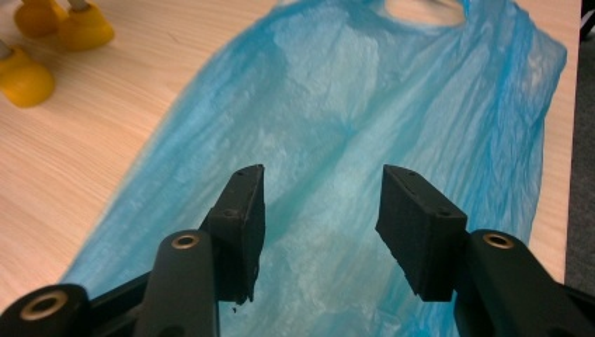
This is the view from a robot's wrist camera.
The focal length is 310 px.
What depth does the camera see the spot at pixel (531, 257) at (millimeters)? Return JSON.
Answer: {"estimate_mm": 61}
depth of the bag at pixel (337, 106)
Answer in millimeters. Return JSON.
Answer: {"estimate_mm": 218}
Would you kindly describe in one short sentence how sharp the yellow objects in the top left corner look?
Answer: The yellow objects look somewhat blurry and out of focus.
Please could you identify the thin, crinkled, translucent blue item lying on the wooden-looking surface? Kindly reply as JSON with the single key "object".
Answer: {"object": "plastic bag"}
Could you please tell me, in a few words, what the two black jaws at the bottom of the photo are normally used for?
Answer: Gripping and picking up objects
